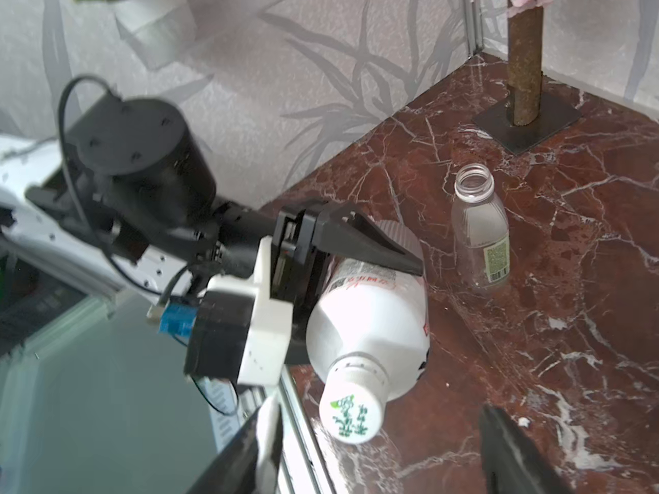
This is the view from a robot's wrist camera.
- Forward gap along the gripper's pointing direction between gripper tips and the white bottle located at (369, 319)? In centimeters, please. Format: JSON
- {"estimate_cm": 8.3}
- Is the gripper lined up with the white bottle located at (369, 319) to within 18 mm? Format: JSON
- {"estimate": false}
